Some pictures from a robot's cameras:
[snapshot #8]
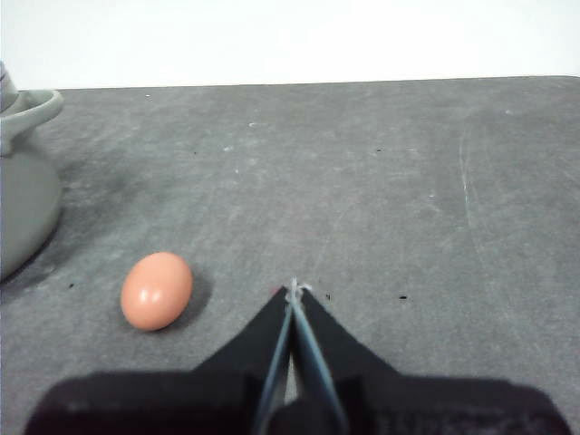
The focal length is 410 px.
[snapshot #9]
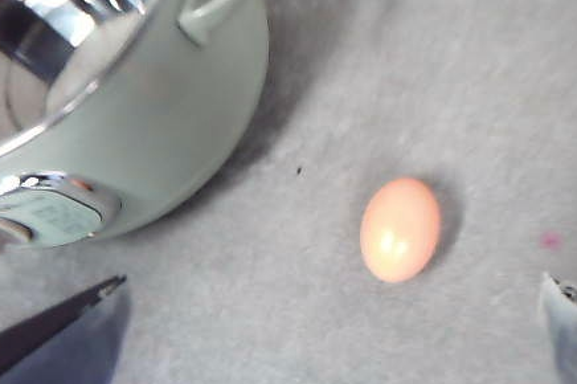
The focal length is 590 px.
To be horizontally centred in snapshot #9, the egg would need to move left.
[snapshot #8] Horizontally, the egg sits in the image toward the left.
